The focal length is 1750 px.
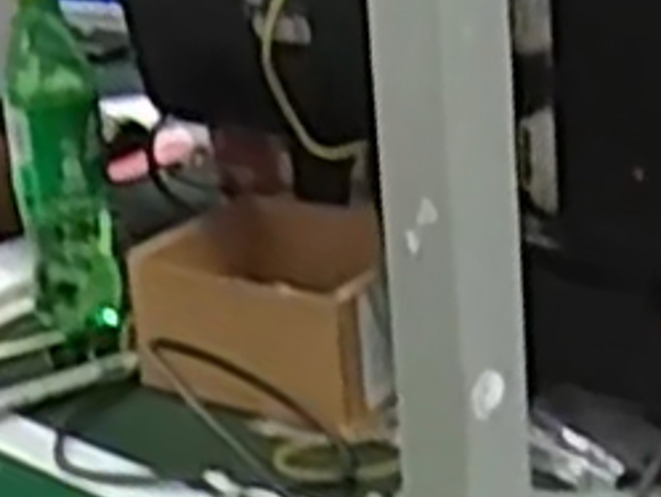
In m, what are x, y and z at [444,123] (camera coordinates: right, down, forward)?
(0.042, -0.047, 0.672)

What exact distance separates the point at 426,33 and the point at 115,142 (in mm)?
1092

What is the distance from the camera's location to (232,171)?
155.5 cm

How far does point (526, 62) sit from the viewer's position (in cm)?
97.2

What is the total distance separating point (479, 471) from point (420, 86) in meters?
0.16

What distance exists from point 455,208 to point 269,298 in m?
0.43

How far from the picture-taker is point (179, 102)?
155.2 centimetres

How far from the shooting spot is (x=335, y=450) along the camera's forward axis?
3.162ft

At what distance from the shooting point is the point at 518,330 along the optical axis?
2.343 ft

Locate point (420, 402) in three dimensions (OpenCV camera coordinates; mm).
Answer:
(37, 63, 720)

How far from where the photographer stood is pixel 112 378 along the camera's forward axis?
109.7 centimetres

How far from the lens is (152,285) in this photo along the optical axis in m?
1.07

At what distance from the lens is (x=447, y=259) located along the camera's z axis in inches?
27.25

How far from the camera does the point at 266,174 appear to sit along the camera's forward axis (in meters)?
1.54

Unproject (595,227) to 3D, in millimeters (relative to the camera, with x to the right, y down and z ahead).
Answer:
(140, -11, 963)

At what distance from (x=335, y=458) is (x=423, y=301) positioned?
273 millimetres
